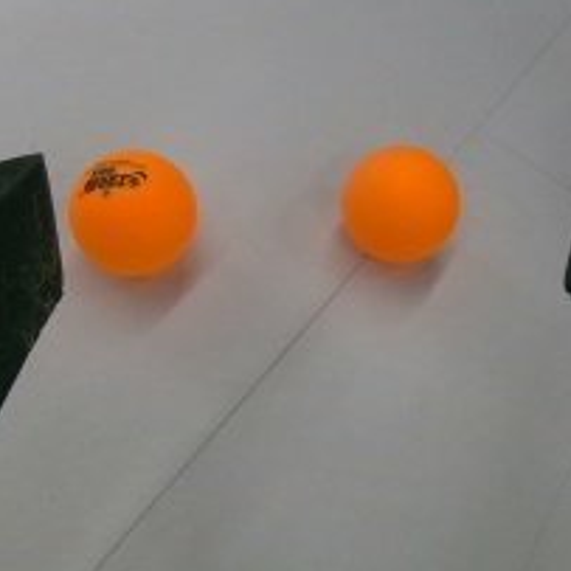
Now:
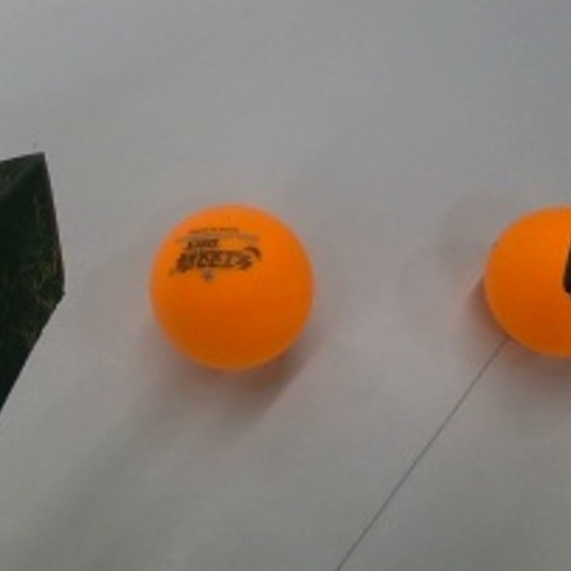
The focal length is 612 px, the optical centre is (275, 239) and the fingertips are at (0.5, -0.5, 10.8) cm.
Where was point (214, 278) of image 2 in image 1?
[111, 195]
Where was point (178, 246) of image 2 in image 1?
[87, 175]
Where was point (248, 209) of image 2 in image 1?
[147, 152]
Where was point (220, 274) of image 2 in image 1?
[115, 192]
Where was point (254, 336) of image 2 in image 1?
[147, 248]
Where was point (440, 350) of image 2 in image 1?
[310, 265]
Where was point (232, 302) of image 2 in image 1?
[125, 213]
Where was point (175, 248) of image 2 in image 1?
[84, 178]
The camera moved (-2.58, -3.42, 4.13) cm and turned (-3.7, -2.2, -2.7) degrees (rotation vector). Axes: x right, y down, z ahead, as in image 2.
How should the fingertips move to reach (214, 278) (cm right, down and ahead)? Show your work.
Match in image 1: (111, 195)
Lens distortion: small
Corrected for the turn = (111, 195) rotated by (3.7, 2.2, 2.7) degrees = (138, 149)
Disparity in y = 149 − 278 = -129 px
Pixels from centre = 149 − 239 = -90 px
Depth = (focal length × move down − pixels from centre × move ahead) / disparity = (612 × (-3.42) − (-90) × 4.13) / (-129) = (-2093.04 − (-371.7)) / (-129) = -1721.34 / (-129) = 13.3 cm
Right of the camera = (x − centre x) × depth / focal length = (214 − 275) × 13.3 / 612 = -1.3 cm
Down from the camera = (y − centre y) × depth / focal length = (278 − 239) × 13.3 / 612 = 0.8 cm
Offset = (right, down, depth) − fingertips = (-1.3, 0.8, 13.3) − (0.5, -0.5, 10.8) = (-1.8, 1.3, 2.5) cm
Between the fingers? no
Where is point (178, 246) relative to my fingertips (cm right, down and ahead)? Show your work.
Match in image 1: (87, 175)
Lens distortion: small
Corrected for the turn = (87, 175) rotated by (3.7, 2.2, 2.7) degrees = (115, 127)
Disparity in y = 127 − 246 = -119 px
Pixels from centre = 127 − 239 = -112 px
Depth = (focal length × move down − pixels from centre × move ahead) / disparity = (612 × (-3.42) − (-112) × 4.13) / (-119) = (-2093.04 − (-462.56)) / (-119) = -1630.48 / (-119) = 13.7 cm
Right of the camera = (x − centre x) × depth / focal length = (178 − 275) × 13.7 / 612 = -2.2 cm
Down from the camera = (y − centre y) × depth / focal length = (246 − 239) × 13.7 / 612 = 0.2 cm
Offset = (right, down, depth) − fingertips = (-2.2, 0.2, 13.7) − (0.5, -0.5, 10.8) = (-2.7, 0.7, 2.9) cm
Between the fingers? no
